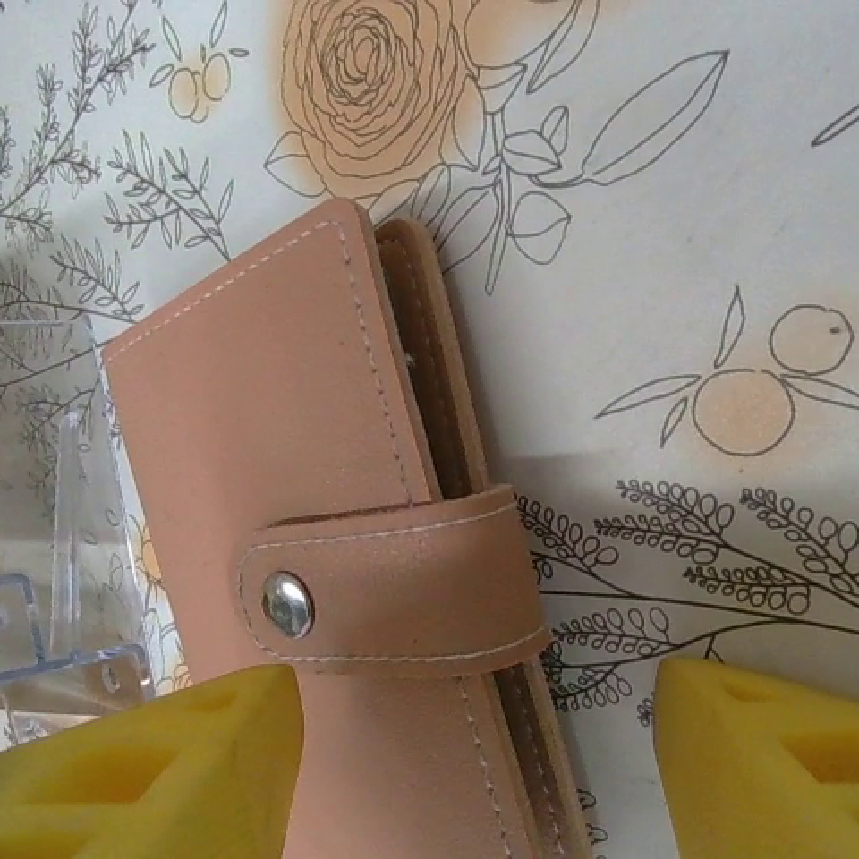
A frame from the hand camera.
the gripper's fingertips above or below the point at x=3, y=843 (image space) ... above
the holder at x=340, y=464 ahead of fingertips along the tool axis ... 1.6 centimetres
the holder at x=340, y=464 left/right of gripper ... left
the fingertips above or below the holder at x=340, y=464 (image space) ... below
